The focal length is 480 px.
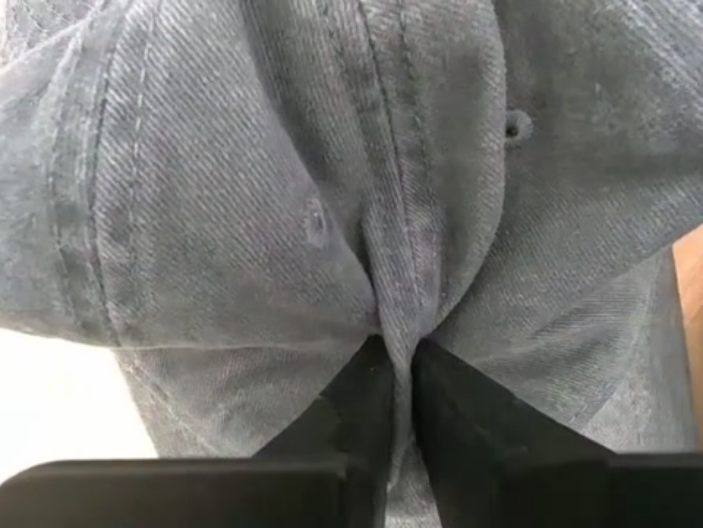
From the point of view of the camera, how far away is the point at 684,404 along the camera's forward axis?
5.33 inches

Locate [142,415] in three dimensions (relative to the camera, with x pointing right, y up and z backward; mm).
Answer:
(-60, -43, -134)

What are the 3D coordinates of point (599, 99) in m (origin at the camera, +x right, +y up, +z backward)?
(0.044, 0.029, -0.083)

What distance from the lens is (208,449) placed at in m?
0.125

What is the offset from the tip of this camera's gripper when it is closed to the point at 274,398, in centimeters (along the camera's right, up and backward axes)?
(-2.8, -1.2, -0.3)

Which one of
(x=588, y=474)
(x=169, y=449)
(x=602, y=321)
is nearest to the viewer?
(x=588, y=474)

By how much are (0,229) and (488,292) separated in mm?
88

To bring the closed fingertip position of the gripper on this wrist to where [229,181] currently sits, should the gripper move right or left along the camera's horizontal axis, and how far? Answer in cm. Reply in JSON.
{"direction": "left", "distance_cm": 3.0}

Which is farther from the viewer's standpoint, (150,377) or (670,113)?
(150,377)

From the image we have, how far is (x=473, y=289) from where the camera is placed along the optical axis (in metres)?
0.095

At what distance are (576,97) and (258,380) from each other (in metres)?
0.089

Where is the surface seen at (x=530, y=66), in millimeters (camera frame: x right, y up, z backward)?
(32, 35, -84)

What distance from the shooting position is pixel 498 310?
9.6 centimetres

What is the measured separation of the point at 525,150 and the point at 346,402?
0.186ft

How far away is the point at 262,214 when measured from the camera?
3.14 inches

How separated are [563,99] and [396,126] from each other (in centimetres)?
3.1

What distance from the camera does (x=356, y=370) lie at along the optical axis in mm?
86

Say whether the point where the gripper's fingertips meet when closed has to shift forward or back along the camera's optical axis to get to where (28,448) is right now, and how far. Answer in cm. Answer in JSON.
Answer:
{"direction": "forward", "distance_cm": 3.1}

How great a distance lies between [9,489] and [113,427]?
0.121 m

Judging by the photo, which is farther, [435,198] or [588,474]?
[435,198]

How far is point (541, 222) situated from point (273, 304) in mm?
54

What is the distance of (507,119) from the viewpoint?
0.088 metres

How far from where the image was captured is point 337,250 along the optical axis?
85 mm

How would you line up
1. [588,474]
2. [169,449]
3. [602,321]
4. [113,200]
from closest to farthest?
1. [588,474]
2. [113,200]
3. [602,321]
4. [169,449]

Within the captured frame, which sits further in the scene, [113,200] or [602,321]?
[602,321]

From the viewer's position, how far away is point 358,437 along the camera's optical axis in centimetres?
6.3

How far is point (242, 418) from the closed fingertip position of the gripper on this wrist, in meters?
0.041
